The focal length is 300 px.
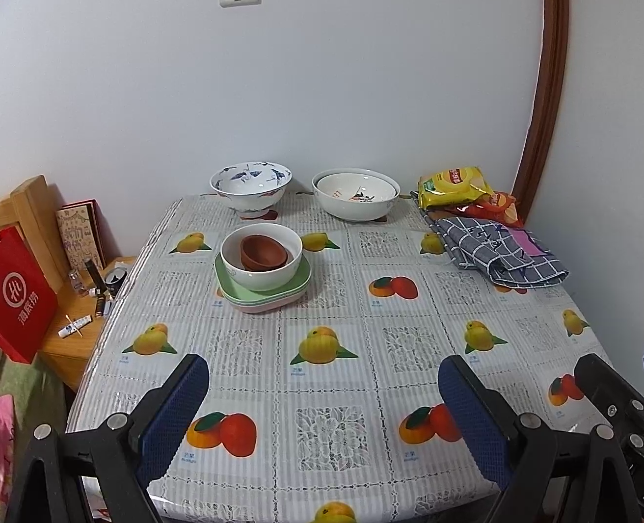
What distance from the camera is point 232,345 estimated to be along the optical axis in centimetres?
38.9

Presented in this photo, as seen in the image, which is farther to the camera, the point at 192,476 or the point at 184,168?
the point at 184,168

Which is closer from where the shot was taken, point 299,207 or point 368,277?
point 368,277

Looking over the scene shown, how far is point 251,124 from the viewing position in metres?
0.656

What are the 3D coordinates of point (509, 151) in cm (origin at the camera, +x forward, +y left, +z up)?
(72.2, -54.5, 33.0)

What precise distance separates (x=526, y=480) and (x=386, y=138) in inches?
29.74

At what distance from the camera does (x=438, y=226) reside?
0.618 metres

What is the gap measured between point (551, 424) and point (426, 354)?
0.227m

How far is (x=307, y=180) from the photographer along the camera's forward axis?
753 mm

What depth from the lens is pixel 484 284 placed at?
0.505 m

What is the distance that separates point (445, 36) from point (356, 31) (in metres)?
0.221

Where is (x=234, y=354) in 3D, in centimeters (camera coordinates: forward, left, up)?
(37.7, 11.6, -12.3)

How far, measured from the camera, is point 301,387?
0.344 m

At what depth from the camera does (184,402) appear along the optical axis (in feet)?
0.287

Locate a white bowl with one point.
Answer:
(261, 264)

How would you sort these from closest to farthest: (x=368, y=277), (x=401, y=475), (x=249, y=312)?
(x=401, y=475), (x=249, y=312), (x=368, y=277)

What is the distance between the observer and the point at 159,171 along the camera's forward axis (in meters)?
0.691

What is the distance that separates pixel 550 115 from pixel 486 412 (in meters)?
0.909
